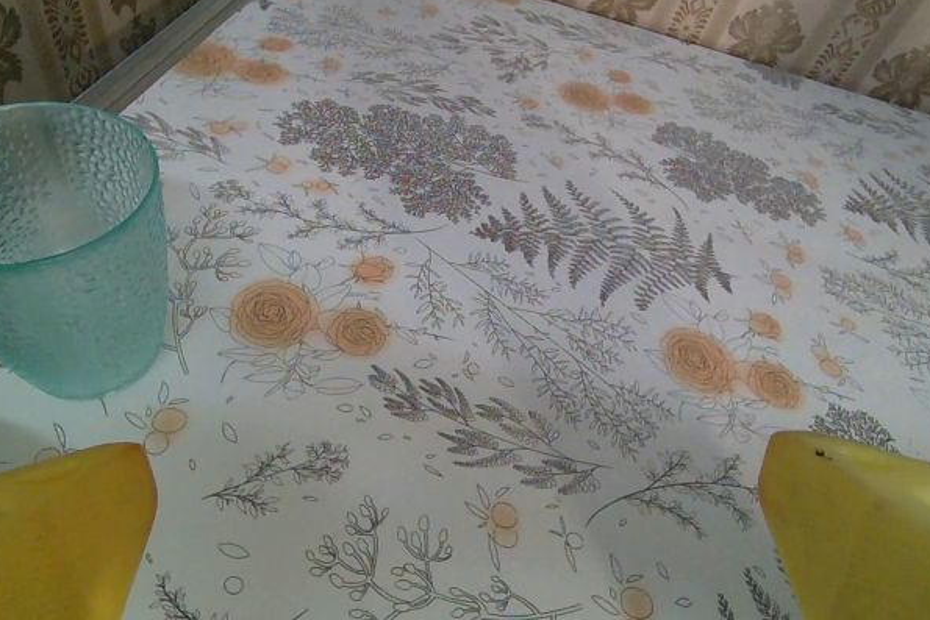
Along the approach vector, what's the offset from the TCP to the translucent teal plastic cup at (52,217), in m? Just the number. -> 0.147
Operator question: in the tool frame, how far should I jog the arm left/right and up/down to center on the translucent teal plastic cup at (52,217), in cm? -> left by 15.6 and down by 2.1
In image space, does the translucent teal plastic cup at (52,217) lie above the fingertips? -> yes
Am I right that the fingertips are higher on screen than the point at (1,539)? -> yes
